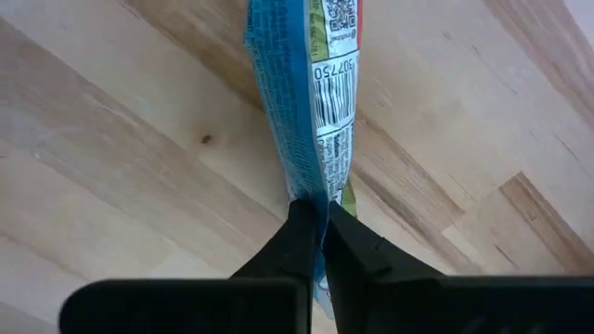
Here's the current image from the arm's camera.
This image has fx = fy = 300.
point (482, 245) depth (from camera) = 5.7in.
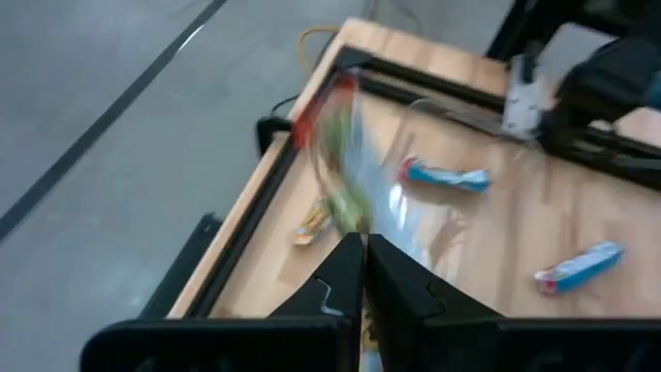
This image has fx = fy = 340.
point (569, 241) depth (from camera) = 18.1in.
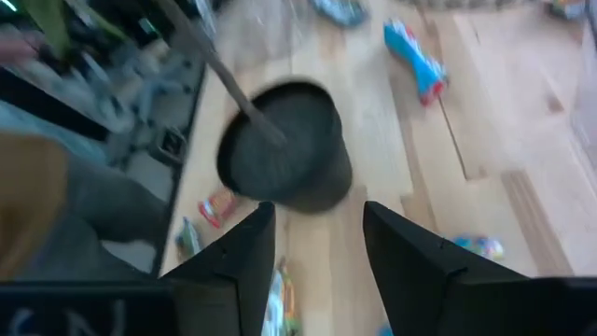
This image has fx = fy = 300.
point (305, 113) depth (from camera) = 10.7in.
